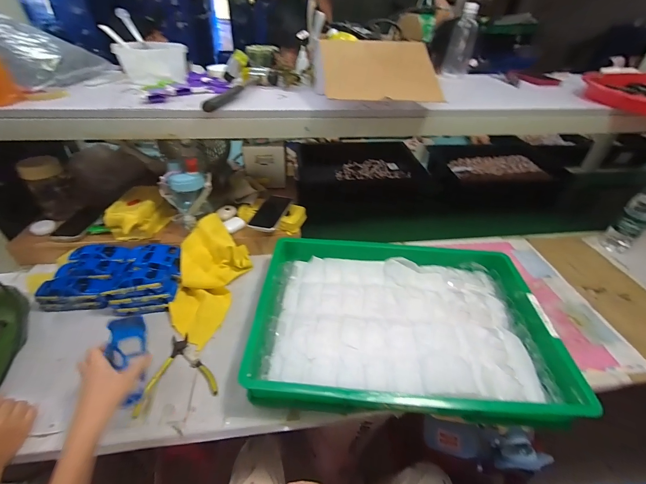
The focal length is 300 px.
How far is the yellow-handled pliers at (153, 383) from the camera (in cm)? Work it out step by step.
Opposite edges: (132, 412), (218, 388)
Physical size across the view ≈ 16.4 cm
Apparent size = sqrt((218 - 132)^2 + (412 - 388)^2) = 89 px
Depth = focal length * physical size / apparent size = 300 * 16.4 / 89 = 55.3 cm
